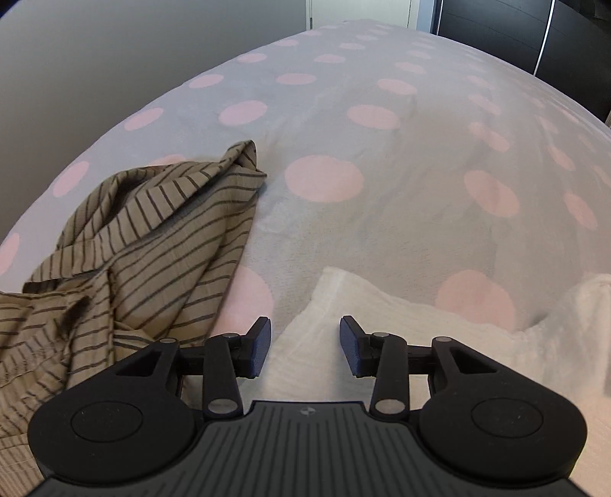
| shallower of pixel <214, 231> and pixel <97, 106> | pixel <214, 231> |
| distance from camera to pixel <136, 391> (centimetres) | 6 |
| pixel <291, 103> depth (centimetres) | 37 |
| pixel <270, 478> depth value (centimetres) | 4 |
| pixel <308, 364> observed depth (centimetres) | 17 |
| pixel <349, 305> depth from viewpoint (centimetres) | 19 |
